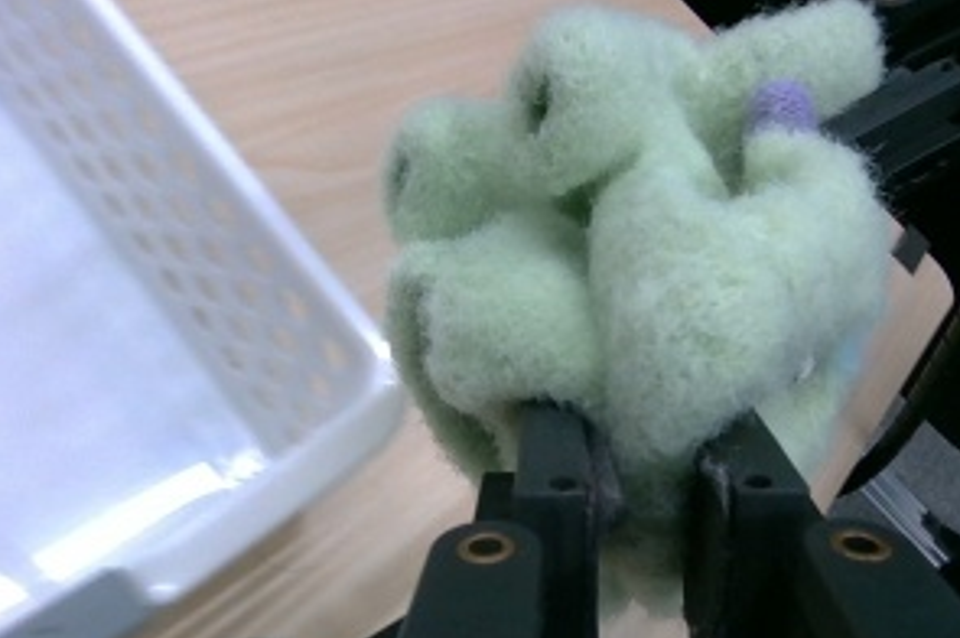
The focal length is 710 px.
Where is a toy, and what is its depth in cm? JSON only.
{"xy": [636, 216], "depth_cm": 8.5}
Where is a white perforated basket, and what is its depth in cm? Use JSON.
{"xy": [138, 379], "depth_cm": 21.0}
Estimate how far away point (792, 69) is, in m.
0.109
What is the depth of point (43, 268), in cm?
21.3
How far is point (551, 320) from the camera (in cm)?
8.9
